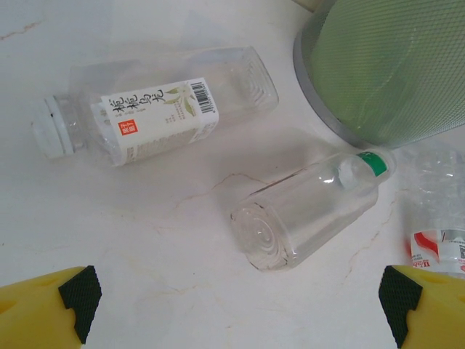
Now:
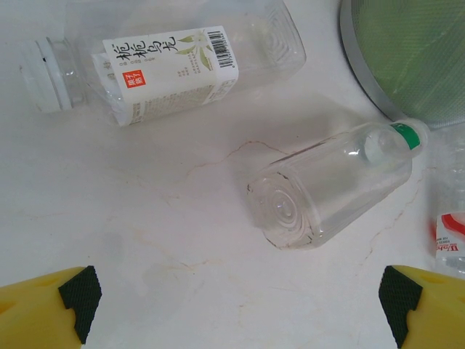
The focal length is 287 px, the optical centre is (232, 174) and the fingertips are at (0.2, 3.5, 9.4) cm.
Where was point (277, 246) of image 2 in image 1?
[259, 268]
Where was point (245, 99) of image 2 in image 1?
[228, 136]
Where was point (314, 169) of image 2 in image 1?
[287, 198]
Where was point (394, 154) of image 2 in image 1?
[365, 180]
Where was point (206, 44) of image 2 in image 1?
[189, 94]
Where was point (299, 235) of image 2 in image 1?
[277, 258]
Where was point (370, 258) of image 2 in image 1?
[349, 277]
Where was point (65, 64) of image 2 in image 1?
[68, 117]
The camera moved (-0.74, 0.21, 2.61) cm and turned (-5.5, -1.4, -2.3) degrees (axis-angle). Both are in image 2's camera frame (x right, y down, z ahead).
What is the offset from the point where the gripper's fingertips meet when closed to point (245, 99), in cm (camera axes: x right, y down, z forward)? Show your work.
In image 1: (228, 136)
Lens distortion: small, but there's too little parallax to triangulate reliably
Depth ≈ 25.1 cm
Right of the camera = (x - centre x) · depth / focal length = (245 - 232) · 25.1 / 287 = 1.1 cm
Down from the camera = (y - centre y) · depth / focal length = (99 - 174) · 25.1 / 287 = -6.6 cm
From the fingertips = (right, down, depth) - fingertips = (1.1, -6.6, 25.1) - (0.2, 3.5, 9.4) = (0.9, -10.1, 15.7) cm
If I closed now, would that point be between the fingertips? no
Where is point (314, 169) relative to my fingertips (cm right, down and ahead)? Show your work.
In image 1: (287, 198)
Lens distortion: small
Without the rotation = (287, 198) rotated by (5.5, 1.4, 2.3) degrees = (294, 173)
Parallax in x = 294 - 314 = -20 px
Pixels from centre = 294 - 232 = 62 px
Depth = (focal length · move right - pixels from centre · move ahead) / parallax = (287 · (-0.74) - 62 · 2.61) / (-20) = (-212.38 - 161.82) / (-20) = -374.2 / (-20) = 18.7 cm
Right of the camera = (x - centre x) · depth / focal length = (314 - 232) · 18.7 / 287 = 5.3 cm
Down from the camera = (y - centre y) · depth / focal length = (169 - 174) · 18.7 / 287 = -0.3 cm
From the fingertips = (right, down, depth) - fingertips = (5.3, -0.3, 18.7) - (0.2, 3.5, 9.4) = (5.1, -3.8, 9.3) cm
If I closed now, would that point be between the fingertips? no
